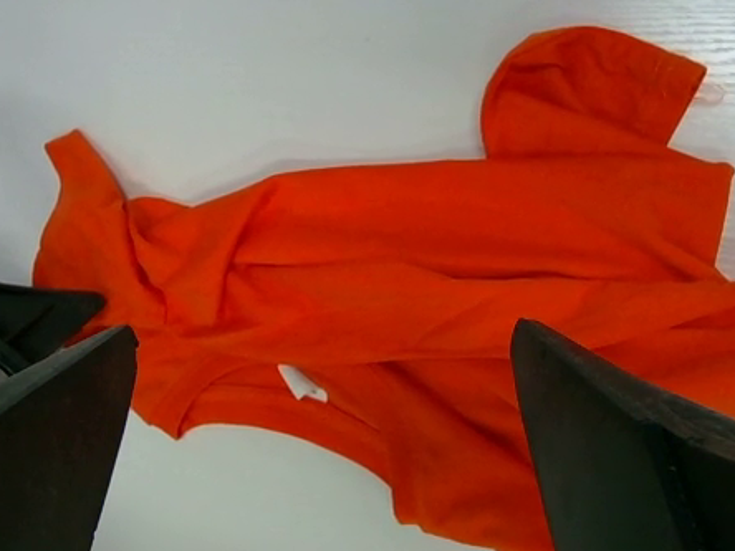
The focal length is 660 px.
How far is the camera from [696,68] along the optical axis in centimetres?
30.3

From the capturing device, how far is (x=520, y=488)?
331 mm

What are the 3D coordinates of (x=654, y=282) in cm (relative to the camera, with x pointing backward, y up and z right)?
(-30.1, -0.3, 13.1)

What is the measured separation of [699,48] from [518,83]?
0.274 ft

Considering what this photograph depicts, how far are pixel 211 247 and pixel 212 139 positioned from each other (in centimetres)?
7.4

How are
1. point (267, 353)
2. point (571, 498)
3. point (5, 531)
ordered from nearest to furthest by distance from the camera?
1. point (5, 531)
2. point (571, 498)
3. point (267, 353)

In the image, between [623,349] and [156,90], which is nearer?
[623,349]

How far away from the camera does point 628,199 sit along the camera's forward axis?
0.309 meters

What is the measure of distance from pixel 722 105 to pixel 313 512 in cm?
32.6

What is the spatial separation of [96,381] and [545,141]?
0.855ft

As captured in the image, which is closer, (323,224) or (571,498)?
(571,498)

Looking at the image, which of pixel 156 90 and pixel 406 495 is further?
pixel 156 90

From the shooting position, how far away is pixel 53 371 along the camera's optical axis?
11.2cm

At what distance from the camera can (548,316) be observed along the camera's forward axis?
1.032ft

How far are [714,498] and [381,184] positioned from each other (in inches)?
12.12

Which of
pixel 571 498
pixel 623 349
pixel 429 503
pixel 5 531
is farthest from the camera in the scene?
pixel 429 503

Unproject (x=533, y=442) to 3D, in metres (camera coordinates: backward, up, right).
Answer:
(-0.139, -0.035, 0.035)

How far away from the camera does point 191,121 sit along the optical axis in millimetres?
422

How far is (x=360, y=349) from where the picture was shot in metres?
0.372

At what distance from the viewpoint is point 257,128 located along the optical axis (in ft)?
1.323

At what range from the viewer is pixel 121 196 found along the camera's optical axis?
17.24 inches

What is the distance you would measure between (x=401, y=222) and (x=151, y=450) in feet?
0.844

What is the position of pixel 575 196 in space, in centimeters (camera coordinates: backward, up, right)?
(-32.0, 3.9, 10.1)
